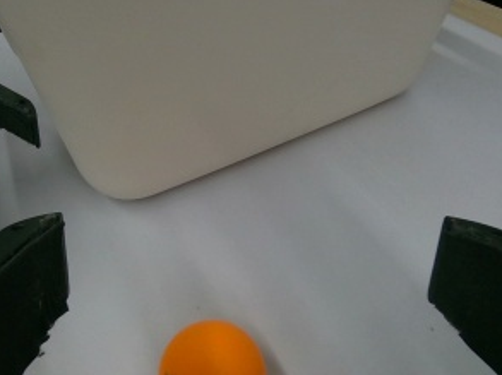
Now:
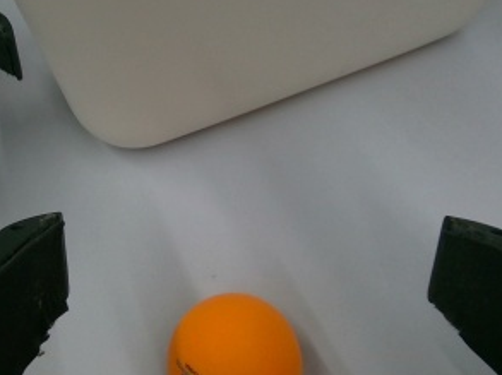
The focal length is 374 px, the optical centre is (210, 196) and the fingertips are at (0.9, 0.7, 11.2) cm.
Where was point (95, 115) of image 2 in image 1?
[97, 170]
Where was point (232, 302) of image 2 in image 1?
[209, 326]
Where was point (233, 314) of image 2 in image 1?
[210, 335]
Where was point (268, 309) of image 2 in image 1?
[240, 332]
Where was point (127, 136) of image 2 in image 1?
[126, 188]
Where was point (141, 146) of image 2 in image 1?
[138, 197]
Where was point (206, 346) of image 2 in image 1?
[188, 361]
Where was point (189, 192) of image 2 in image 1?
[179, 236]
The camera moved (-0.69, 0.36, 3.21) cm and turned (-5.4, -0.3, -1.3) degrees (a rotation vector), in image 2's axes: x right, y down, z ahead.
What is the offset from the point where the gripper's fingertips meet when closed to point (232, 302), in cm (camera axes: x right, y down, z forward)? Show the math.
Same point in image 1: (209, 326)
Lens distortion: small
With the camera's turn undone = (209, 326) rotated by (5.4, 0.3, 1.3) degrees = (208, 288)
Parallax in x = 208 - 232 = -24 px
Pixels from centre = 208 - 210 = -2 px
Depth = (focal length * move right - pixels from centre * move ahead) / parallax = (374 * (-0.69) - (-2) * 3.21) / (-24) = (-258.06 - (-6.42)) / (-24) = -251.64 / (-24) = 10.5 cm
Right of the camera = (x - centre x) * depth / focal length = (232 - 210) * 10.5 / 374 = 0.6 cm
Down from the camera = (y - centre y) * depth / focal length = (302 - 196) * 10.5 / 374 = 3.0 cm
From the fingertips = (right, down, depth) - fingertips = (0.6, 3.0, 10.5) - (0.9, 0.7, 11.2) = (-0.3, 2.3, -0.7) cm
Between the fingers? no
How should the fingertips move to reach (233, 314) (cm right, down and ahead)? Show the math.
Same point in image 1: (210, 335)
Lens distortion: small
With the camera's turn undone = (210, 335) rotated by (5.4, 0.3, 1.3) degrees = (209, 296)
Parallax in x = 209 - 233 = -24 px
Pixels from centre = 209 - 210 = -1 px
Depth = (focal length * move right - pixels from centre * move ahead) / parallax = (374 * (-0.69) - (-1) * 3.21) / (-24) = (-258.06 - (-3.21)) / (-24) = -254.85 / (-24) = 10.6 cm
Right of the camera = (x - centre x) * depth / focal length = (233 - 210) * 10.6 / 374 = 0.7 cm
Down from the camera = (y - centre y) * depth / focal length = (314 - 196) * 10.6 / 374 = 3.3 cm
From the fingertips = (right, down, depth) - fingertips = (0.7, 3.3, 10.6) - (0.9, 0.7, 11.2) = (-0.2, 2.6, -0.6) cm
Between the fingers? no
